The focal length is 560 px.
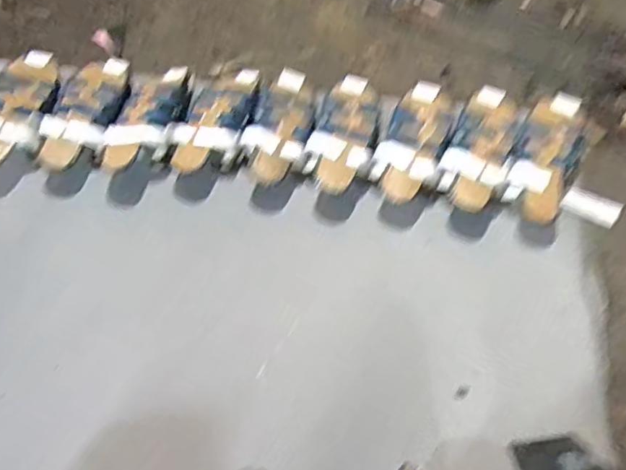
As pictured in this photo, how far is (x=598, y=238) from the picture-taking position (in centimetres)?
83.5

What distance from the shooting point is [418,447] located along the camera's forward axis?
684mm

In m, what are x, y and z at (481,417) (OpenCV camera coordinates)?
(0.211, 0.229, 0.702)

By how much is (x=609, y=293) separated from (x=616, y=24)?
58.8 cm

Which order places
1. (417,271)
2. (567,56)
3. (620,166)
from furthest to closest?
(567,56) > (620,166) > (417,271)

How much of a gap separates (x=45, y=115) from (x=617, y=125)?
36.73 inches

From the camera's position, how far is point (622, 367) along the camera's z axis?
2.449ft

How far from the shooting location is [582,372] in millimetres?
724

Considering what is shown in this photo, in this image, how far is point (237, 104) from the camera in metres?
0.872

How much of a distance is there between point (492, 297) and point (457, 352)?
0.339 ft

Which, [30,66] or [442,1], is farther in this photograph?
[442,1]

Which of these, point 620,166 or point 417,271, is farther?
point 620,166

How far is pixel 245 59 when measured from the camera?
1010 mm

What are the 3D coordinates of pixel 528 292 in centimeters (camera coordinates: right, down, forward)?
(30.4, 8.2, 79.7)

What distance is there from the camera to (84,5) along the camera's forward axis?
1054 mm

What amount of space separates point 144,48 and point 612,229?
0.849m

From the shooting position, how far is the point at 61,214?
87.7cm

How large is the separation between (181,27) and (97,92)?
0.269m

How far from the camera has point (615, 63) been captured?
104.1 cm

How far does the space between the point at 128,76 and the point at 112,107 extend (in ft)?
0.208

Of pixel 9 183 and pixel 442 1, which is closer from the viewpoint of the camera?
pixel 9 183

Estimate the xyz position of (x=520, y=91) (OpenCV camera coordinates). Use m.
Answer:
(0.359, -0.249, 0.982)

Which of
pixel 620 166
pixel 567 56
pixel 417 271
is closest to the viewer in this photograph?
pixel 417 271
